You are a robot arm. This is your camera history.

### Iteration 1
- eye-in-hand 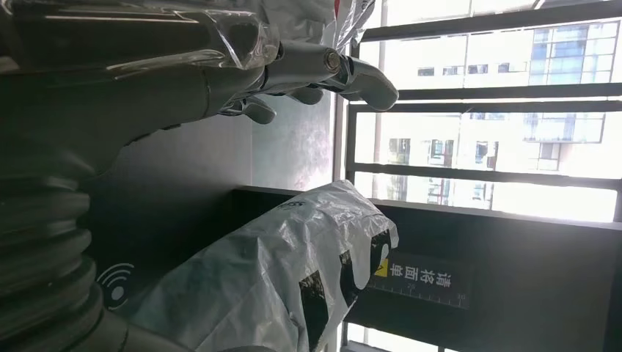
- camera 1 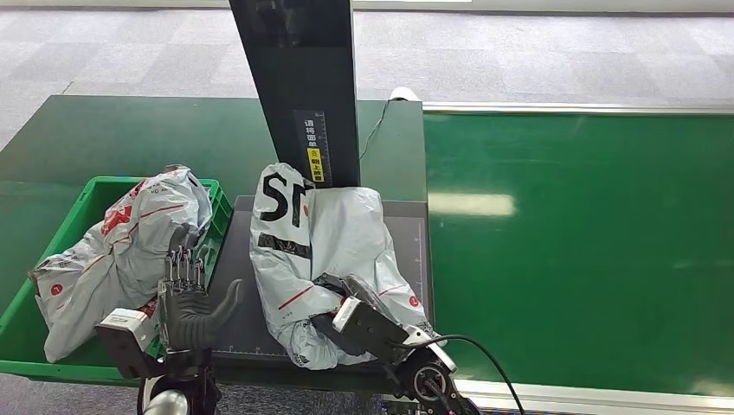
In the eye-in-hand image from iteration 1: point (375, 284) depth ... 30.8 cm

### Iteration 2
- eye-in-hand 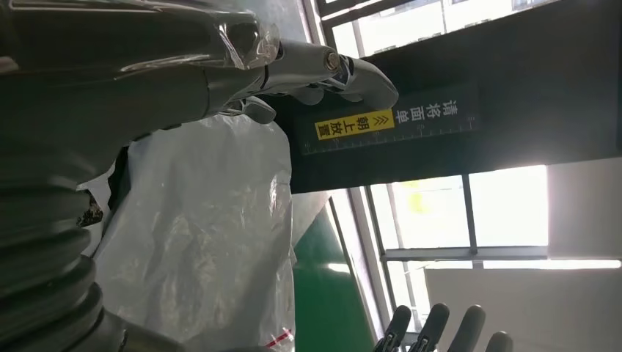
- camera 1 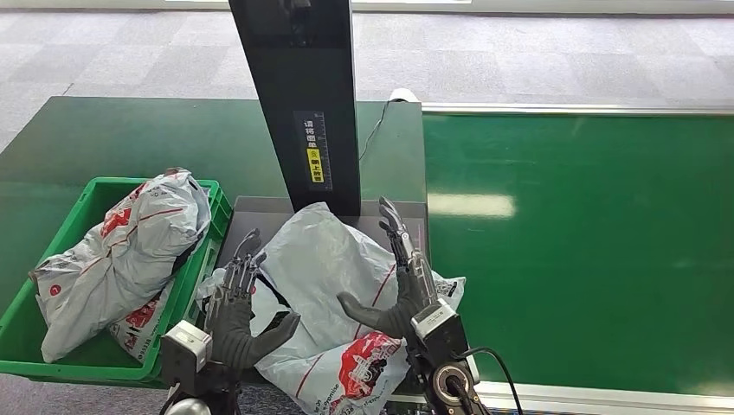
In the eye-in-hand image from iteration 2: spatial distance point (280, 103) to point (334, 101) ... 6.2 cm
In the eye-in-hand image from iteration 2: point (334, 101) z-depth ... 31.8 cm
